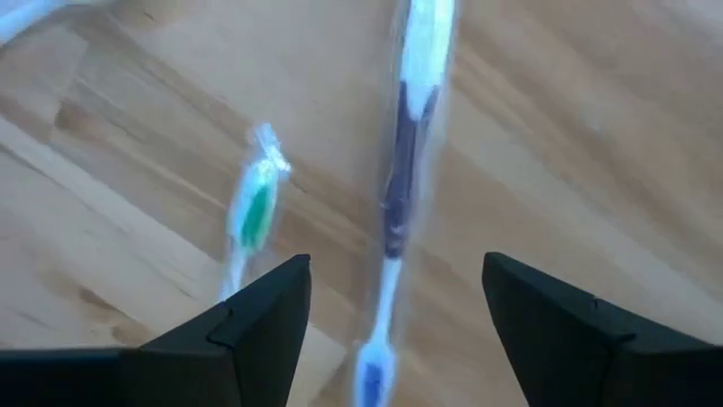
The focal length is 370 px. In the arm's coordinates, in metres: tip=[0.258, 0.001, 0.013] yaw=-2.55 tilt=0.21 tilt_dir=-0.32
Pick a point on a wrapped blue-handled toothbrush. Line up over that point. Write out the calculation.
Wrapped blue-handled toothbrush: pixel (398, 193)
Going straight down, the gripper lands at: (406, 240)
Offset right in the picture ~ -0.004 m
Offset up in the picture ~ 0.017 m
Picture right, in the arm's axes = (cos(yaw), sin(yaw)) = (cos(-2.55), sin(-2.55)) = (-0.830, -0.558)
Picture up, in the arm's axes = (-sin(yaw), cos(yaw)) = (0.558, -0.830)
Move = offset right * picture right + offset up * picture up = -0.004 * (-0.830, -0.558) + 0.017 * (0.558, -0.830) = (0.013, -0.012) m
New position = tip + move = (0.258, 0.001) + (0.013, -0.012) = (0.271, -0.011) m
Distance to move = sqrt(0.013**2 + (-0.012)**2) = 0.018 m
Already lined up (within 0.02 m)? 0.018 < 0.02, so yes
